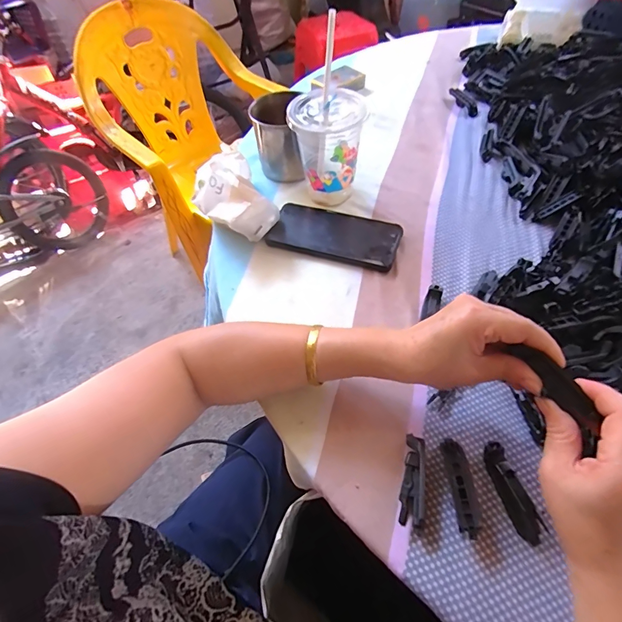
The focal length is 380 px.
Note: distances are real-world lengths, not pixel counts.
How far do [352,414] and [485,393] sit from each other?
0.127m

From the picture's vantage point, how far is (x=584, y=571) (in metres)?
0.229

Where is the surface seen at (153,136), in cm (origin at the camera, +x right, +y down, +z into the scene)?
(-51.6, -57.1, 122.7)

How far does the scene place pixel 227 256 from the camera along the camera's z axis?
47.4 cm

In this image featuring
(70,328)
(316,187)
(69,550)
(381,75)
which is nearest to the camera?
(69,550)

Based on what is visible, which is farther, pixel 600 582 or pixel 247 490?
pixel 247 490

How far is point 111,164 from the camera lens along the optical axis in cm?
154.7

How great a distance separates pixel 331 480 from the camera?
0.326 meters

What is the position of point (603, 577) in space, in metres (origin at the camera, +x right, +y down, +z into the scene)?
(0.174, 0.158, 0.222)

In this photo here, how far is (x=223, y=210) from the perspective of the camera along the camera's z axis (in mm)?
460

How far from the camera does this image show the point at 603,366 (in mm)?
339

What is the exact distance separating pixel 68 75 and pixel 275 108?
5.149 feet

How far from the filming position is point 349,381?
0.370 metres

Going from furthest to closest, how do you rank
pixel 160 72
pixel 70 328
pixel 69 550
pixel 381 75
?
pixel 70 328 → pixel 160 72 → pixel 381 75 → pixel 69 550

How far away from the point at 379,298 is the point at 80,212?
149.2 cm

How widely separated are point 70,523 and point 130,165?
1641 millimetres

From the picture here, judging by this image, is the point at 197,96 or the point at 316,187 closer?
the point at 316,187

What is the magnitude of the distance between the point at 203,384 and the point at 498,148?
524 millimetres

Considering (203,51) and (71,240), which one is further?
(203,51)

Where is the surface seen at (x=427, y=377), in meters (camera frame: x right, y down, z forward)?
(0.089, 0.051, 0.288)

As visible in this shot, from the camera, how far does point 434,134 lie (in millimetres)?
594

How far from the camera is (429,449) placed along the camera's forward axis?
1.093ft

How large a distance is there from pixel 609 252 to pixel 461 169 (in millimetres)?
224
